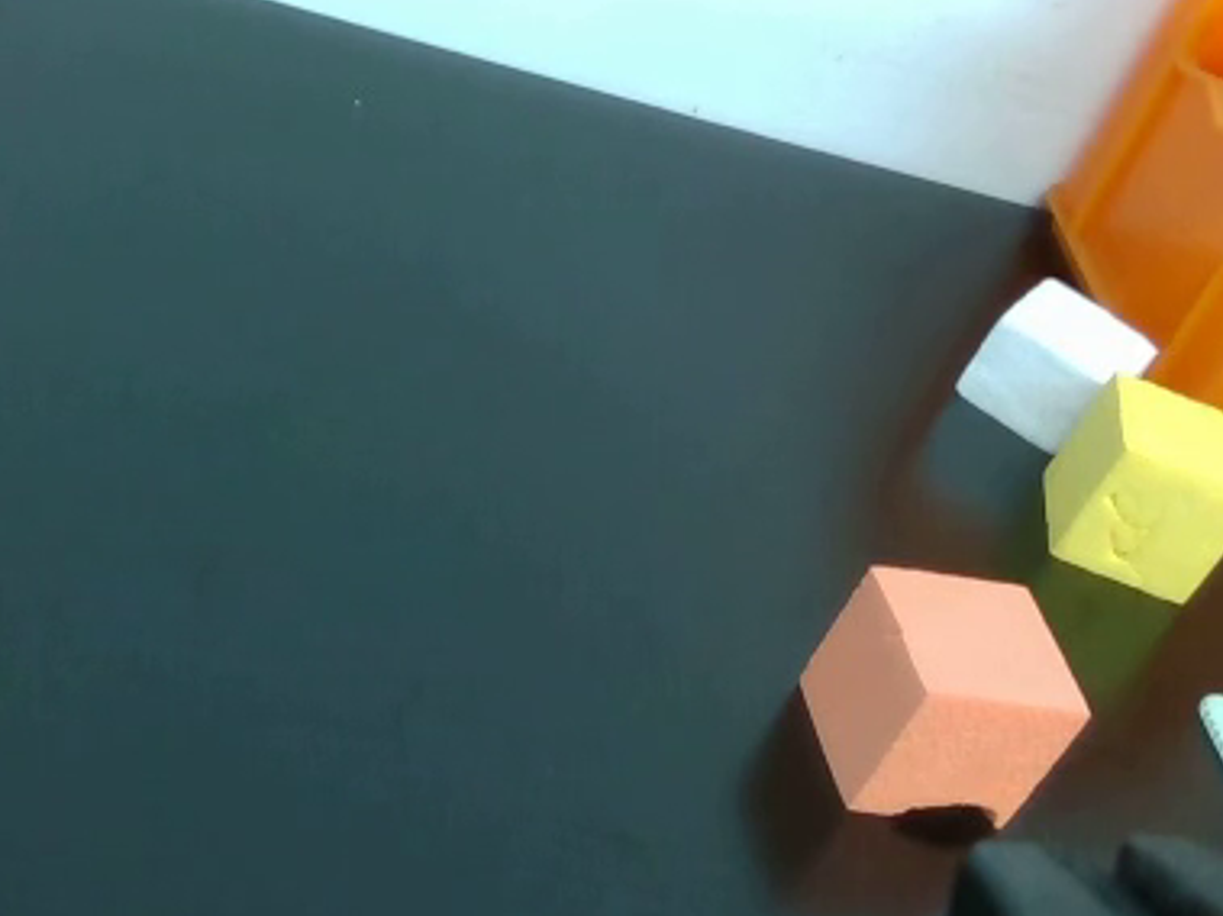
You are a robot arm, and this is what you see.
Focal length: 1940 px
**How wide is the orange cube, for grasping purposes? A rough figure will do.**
around 2 inches

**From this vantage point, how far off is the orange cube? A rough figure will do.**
around 15 inches

